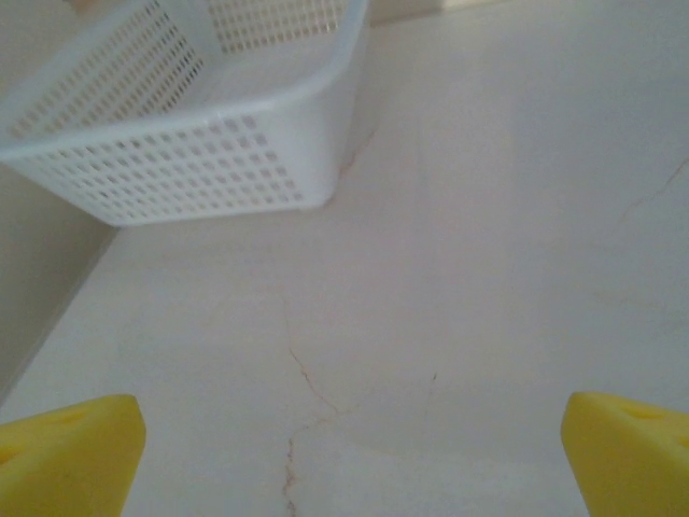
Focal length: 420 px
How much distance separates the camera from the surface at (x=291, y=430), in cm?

19.8 centimeters

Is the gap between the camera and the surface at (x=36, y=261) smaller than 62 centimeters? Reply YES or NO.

YES

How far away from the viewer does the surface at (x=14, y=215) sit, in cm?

32.0 centimeters

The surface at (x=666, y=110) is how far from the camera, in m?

0.274 meters

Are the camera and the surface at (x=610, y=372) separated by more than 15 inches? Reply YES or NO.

NO

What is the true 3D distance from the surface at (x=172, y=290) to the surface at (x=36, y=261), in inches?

5.3 inches

